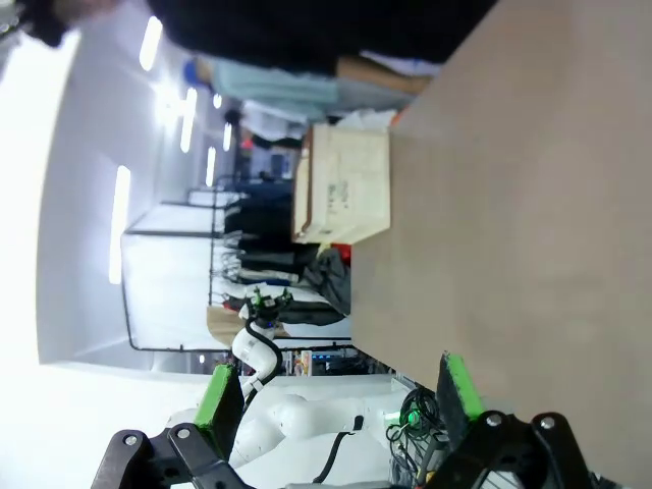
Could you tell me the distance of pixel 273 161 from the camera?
4.391 meters

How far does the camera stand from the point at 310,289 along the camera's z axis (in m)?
1.974

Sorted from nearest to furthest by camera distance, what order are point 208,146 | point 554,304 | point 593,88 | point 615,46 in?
point 615,46
point 593,88
point 554,304
point 208,146

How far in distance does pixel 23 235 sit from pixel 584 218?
2488 millimetres

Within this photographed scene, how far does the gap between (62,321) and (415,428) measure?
221.6cm

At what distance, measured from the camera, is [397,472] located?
0.939 m

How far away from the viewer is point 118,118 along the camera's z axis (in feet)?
9.492

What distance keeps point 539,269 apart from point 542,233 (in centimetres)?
4.2

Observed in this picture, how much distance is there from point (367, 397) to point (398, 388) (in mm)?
127

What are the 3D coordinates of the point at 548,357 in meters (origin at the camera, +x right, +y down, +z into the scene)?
(0.252, 0.119, 0.360)

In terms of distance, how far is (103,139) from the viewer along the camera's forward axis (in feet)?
8.679

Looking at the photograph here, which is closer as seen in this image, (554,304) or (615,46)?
(615,46)

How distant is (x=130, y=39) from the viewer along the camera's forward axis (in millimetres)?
2871

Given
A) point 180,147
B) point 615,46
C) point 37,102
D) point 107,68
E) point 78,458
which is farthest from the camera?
point 180,147

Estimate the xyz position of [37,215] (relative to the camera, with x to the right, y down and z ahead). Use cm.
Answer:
(-171.3, -21.7, 174.1)

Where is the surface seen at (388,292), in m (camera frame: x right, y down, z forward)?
(0.152, 0.099, 0.895)

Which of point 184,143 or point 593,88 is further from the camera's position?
point 184,143

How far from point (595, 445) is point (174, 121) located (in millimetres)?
4510

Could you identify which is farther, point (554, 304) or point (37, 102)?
point (37, 102)

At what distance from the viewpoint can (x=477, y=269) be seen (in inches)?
20.66

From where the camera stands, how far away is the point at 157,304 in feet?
7.473

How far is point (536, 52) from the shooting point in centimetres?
36.8

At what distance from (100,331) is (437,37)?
2764 millimetres
